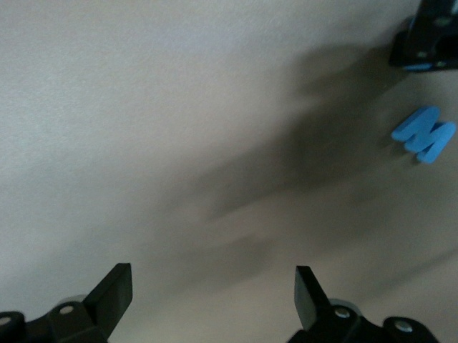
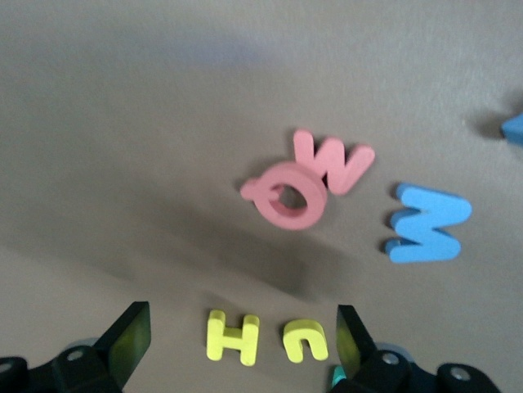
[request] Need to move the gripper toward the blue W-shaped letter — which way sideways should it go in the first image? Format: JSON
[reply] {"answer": "right"}
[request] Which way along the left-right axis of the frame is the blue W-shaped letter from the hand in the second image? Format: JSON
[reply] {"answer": "right"}
